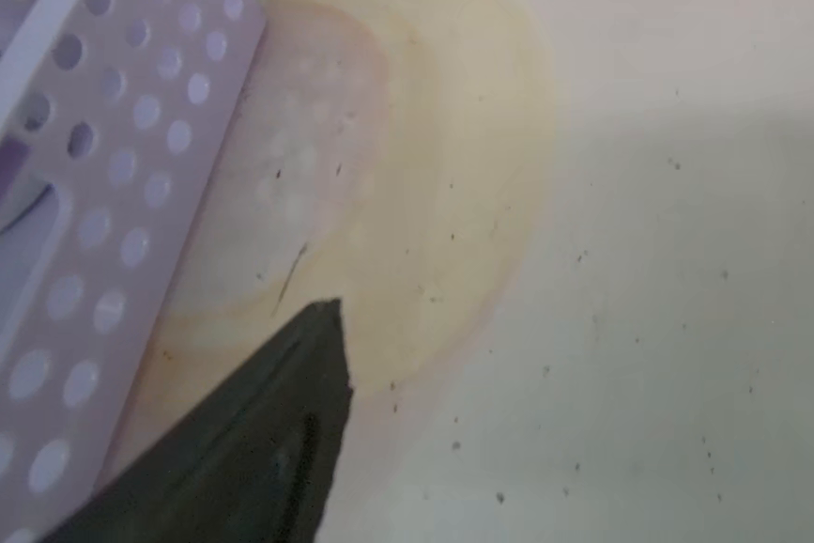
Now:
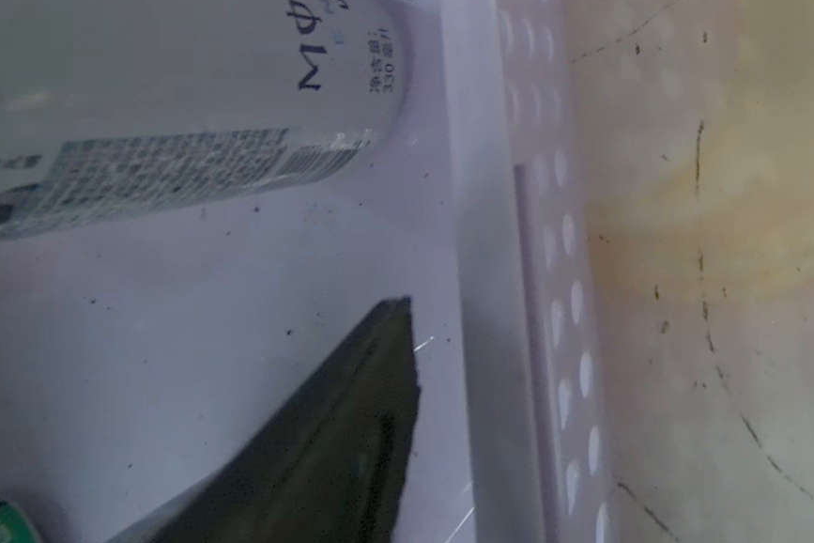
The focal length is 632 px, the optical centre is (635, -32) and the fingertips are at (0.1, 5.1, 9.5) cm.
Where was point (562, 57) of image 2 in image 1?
[200, 161]
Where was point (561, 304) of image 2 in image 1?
[49, 363]
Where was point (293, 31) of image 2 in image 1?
out of view
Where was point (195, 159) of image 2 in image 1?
out of view
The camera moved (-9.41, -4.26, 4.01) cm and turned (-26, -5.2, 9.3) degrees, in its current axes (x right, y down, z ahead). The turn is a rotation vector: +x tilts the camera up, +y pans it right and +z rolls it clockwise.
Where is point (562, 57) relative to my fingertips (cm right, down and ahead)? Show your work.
Match in image 1: (200, 161)
Lens distortion: small
Without the rotation = (200, 161) rotated by (26, 5.2, -9.3) degrees = (310, -77)
Disparity in x = 310 - 562 = -252 px
Pixels from centre = 310 - 635 = -325 px
Depth = (focal length * move right - pixels from centre * move ahead) / disparity = (632 * (-9.41) - (-325) * 4.01) / (-252) = (-5947.12 - (-1303.25)) / (-252) = -4643.87 / (-252) = 18.4 cm
Right of the camera ~ -2.1 cm
Down from the camera ~ 2.4 cm
From the fingertips = (right, down, depth) - fingertips = (-2.1, 2.4, 18.4) - (0.1, 5.1, 9.5) = (-2.2, -2.7, 8.9) cm
Between the fingers? no
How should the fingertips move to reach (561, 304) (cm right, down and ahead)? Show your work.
Match in image 1: (49, 363)
Lens distortion: small
Without the rotation = (49, 363) rotated by (26, 5.2, -9.3) degrees = (264, 85)
Disparity in x = 264 - 561 = -297 px
Pixels from centre = 264 - 635 = -371 px
Depth = (focal length * move right - pixels from centre * move ahead) / disparity = (632 * (-9.41) - (-371) * 4.01) / (-297) = (-5947.12 - (-1487.71)) / (-297) = -4459.41 / (-297) = 15.0 cm
Right of the camera ~ -1.8 cm
Down from the camera ~ 7.4 cm
From the fingertips = (right, down, depth) - fingertips = (-1.8, 7.4, 15.0) - (0.1, 5.1, 9.5) = (-1.9, 2.3, 5.5) cm
Between the fingers? no
